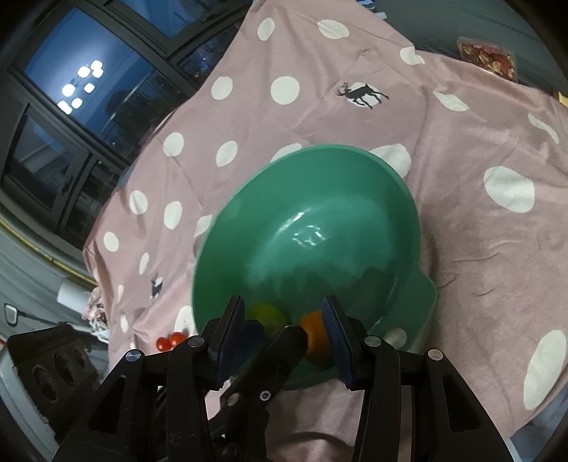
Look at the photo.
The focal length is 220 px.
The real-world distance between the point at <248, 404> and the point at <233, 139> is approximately 50 cm.
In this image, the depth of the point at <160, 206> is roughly 52 cm.
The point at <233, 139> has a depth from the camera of 46 cm.
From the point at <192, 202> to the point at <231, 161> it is 13 cm.
